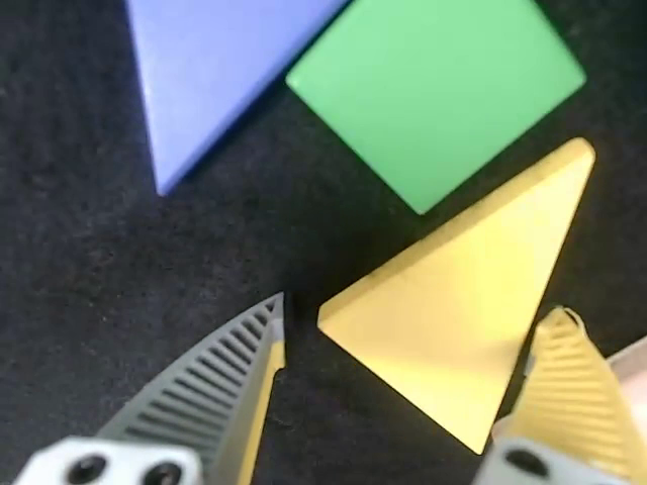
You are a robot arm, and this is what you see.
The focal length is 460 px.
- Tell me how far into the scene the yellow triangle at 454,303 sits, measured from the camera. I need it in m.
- 0.115 m
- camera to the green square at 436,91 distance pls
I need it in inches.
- 3.3 in
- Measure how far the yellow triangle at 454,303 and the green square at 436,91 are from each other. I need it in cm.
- 5.5 cm
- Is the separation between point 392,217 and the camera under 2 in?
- Nope
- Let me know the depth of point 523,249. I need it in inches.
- 4.1 in
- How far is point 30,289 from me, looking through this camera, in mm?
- 130 mm
